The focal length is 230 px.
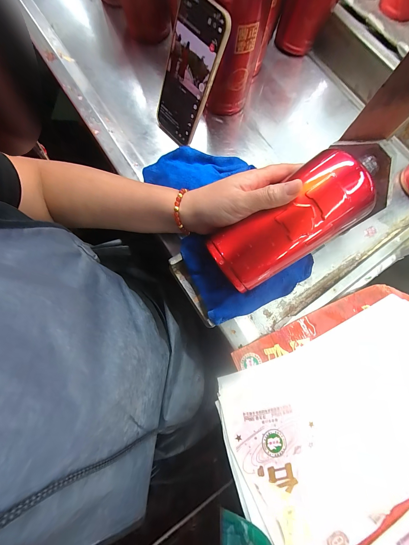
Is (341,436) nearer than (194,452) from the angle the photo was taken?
Yes

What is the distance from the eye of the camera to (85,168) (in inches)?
11.99

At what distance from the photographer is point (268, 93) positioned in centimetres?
40.5

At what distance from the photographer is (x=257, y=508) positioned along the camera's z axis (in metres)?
0.253

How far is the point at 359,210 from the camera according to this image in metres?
0.235

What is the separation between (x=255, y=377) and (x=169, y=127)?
393mm

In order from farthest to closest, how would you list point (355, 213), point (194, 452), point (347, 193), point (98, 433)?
point (194, 452)
point (355, 213)
point (347, 193)
point (98, 433)

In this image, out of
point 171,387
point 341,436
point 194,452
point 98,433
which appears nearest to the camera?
point 98,433

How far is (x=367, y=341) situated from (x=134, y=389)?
303 millimetres

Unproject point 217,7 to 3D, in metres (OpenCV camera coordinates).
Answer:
(0.015, -0.296, 0.246)

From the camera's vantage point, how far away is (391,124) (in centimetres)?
21.5

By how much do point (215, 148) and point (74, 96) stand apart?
0.240 m

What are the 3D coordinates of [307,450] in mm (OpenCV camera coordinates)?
(124, 211, 274)

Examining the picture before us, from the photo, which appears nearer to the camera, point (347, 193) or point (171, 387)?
point (347, 193)

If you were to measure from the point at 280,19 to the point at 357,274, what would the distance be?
47.4 centimetres

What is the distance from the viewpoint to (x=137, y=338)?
252 millimetres

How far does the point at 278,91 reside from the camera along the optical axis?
1.330 feet

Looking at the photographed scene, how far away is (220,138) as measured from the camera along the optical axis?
0.378 meters

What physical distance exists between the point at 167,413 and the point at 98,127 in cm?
45.4

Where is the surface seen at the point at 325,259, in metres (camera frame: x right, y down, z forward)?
(0.183, -0.020, 0.339)

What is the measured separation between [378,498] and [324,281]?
0.823ft

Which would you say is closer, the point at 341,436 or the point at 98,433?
the point at 98,433

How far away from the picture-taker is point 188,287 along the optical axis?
12.23 inches
